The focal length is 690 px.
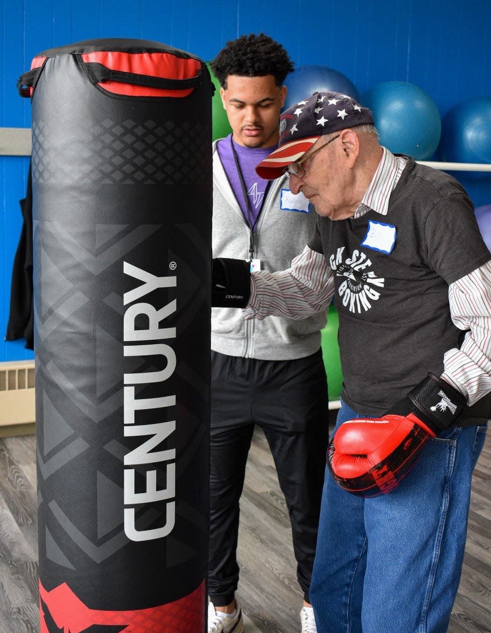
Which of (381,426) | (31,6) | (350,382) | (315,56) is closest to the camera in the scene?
(381,426)

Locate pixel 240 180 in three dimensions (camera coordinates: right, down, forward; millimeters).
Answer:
(-15, -398, 2018)

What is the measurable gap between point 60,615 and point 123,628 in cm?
11

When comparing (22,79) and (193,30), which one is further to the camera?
(193,30)

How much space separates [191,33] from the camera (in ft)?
13.7

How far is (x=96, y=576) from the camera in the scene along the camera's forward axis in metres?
1.04

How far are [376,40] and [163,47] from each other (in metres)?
4.21

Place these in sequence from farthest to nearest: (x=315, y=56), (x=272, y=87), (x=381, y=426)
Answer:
1. (x=315, y=56)
2. (x=272, y=87)
3. (x=381, y=426)

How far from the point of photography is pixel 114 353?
0.99 metres

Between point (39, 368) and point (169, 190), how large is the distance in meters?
0.36

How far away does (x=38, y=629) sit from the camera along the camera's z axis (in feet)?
7.17

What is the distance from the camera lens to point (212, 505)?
2048 mm

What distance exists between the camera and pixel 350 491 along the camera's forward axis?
138cm

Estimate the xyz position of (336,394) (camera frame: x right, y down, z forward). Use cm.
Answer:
(53, 46, 402)

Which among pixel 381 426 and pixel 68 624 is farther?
pixel 381 426

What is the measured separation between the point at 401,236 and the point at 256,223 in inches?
27.5

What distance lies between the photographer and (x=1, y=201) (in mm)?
3907

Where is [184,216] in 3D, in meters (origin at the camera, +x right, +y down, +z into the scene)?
(-0.09, -0.15, 1.01)

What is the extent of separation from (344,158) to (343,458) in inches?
23.9

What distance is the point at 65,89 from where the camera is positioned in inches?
37.5

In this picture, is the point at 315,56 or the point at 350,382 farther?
the point at 315,56

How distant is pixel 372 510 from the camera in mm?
1440

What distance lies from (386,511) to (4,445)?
9.67 ft
